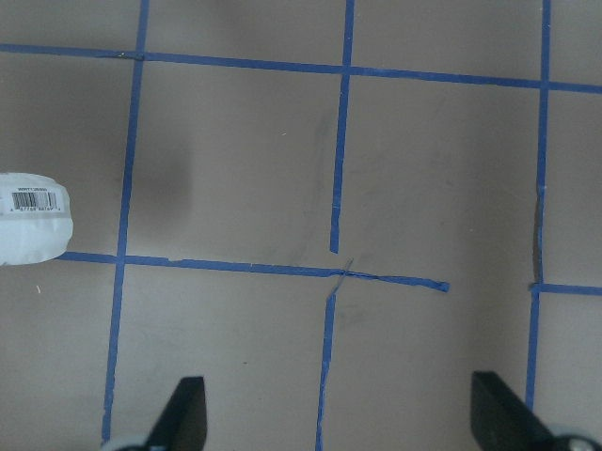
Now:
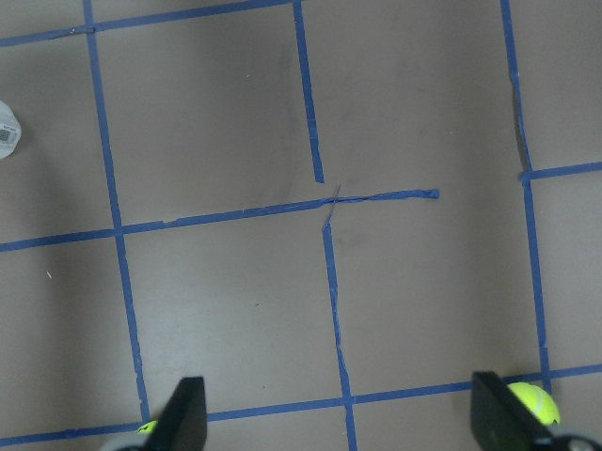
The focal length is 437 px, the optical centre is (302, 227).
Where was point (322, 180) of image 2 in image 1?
[336, 251]
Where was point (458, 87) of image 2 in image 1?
[485, 188]
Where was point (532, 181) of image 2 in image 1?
[541, 294]
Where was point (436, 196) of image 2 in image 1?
[446, 290]
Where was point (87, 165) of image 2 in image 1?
[105, 188]
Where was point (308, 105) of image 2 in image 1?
[337, 175]
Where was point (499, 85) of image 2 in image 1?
[525, 194]
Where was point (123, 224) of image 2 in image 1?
[127, 253]
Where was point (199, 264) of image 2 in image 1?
[195, 310]
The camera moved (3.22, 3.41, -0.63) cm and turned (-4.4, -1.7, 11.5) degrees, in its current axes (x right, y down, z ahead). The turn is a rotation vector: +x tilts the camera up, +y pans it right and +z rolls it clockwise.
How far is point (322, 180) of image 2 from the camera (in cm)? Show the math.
Same point in image 1: (336, 251)
Lens distortion: small
Without the rotation = (336, 251) rotated by (4.4, 1.7, -11.5) degrees = (350, 209)
Parallax in y = 209 - 180 = 29 px
Pixels from centre = 209 - 227 = -18 px
Depth = (focal length * move down - pixels from centre * move ahead) / parallax = (437 * 3.41 - (-18) * (-0.63)) / 29 = (1490.17 - 11.34) / 29 = 1478.83 / 29 = 51.0 cm
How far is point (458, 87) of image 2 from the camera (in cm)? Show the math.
Same point in image 1: (485, 188)
Lens distortion: small
Without the rotation = (485, 188) rotated by (4.4, 1.7, -11.5) degrees = (488, 115)
Parallax in x = 488 - 458 = 30 px
Pixels from centre = 488 - 302 = 186 px
Depth = (focal length * move right - pixels from centre * move ahead) / parallax = (437 * 3.22 - 186 * (-0.63)) / 30 = (1407.14 - (-117.18)) / 30 = 1524.32 / 30 = 50.8 cm
